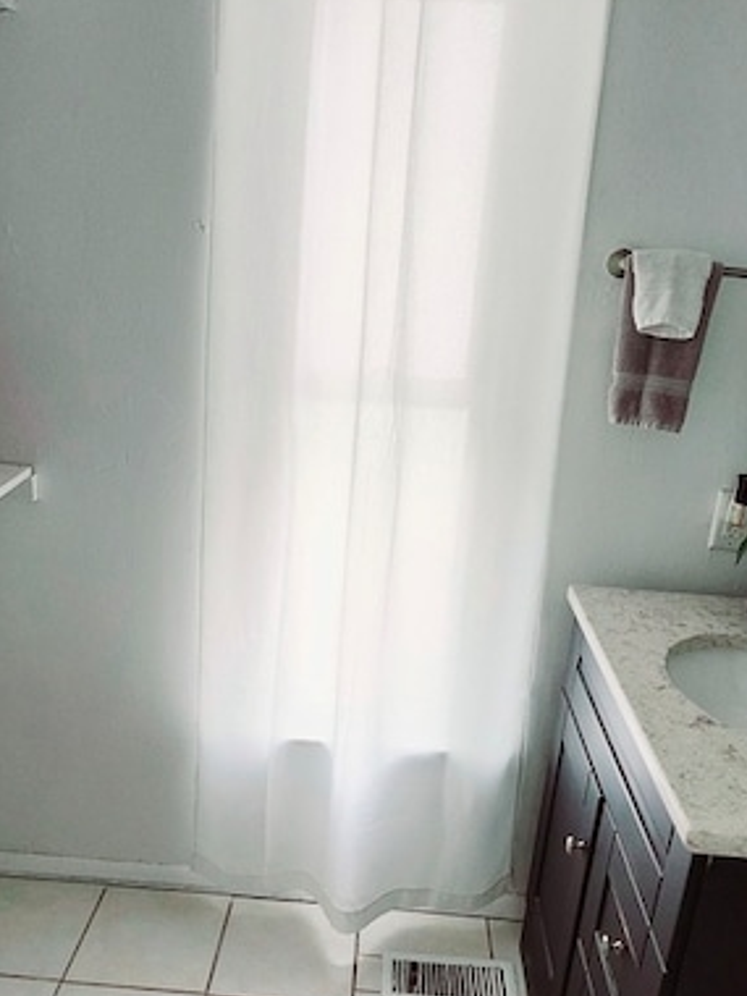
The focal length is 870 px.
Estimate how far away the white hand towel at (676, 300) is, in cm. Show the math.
Edge pixels: (671, 248), (671, 341)
Actual span ≈ 17.7 cm
Apparent span = 341 − 248 = 93 px
Distance from the camera = focal length × actual span / apparent span = 870 × 17.7 / 93 = 165.6 cm
